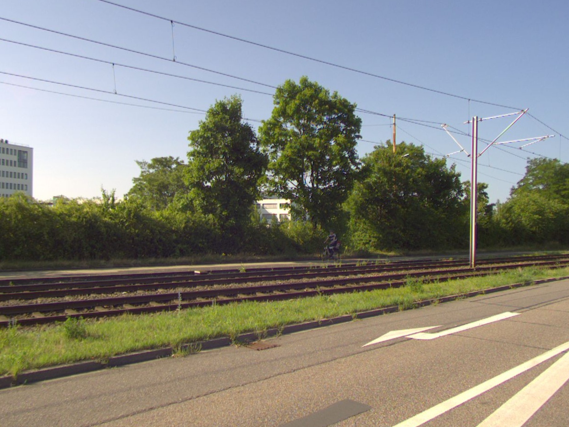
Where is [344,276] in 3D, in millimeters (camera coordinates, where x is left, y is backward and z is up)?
(-2177, -17301, -2259)

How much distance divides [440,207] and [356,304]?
36306 mm

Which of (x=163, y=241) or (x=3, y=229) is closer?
(x=3, y=229)

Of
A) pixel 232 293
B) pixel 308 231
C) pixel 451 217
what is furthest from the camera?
pixel 451 217

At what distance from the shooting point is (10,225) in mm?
18034

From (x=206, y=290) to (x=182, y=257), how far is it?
12.0m

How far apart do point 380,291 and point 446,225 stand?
3417 cm

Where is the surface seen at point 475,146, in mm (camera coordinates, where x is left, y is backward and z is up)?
(-9405, -24650, 3215)

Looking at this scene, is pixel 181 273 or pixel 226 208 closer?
pixel 181 273

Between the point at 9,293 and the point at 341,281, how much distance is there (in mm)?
10071

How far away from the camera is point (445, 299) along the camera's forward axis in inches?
452

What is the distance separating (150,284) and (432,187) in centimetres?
3309

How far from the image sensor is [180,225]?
79.6ft

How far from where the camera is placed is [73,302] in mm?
9364

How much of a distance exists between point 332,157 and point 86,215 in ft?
52.2

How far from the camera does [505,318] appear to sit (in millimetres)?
9029

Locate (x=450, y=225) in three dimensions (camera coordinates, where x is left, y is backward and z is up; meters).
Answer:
(-14.80, -44.03, -1.09)

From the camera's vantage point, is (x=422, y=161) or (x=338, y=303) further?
(x=422, y=161)

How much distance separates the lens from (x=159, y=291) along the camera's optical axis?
485 inches

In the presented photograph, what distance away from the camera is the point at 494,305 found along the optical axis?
35.1 ft

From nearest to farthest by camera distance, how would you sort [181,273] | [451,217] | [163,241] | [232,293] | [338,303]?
1. [338,303]
2. [232,293]
3. [181,273]
4. [163,241]
5. [451,217]

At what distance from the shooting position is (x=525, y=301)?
11.5m

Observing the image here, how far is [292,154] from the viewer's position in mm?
29331
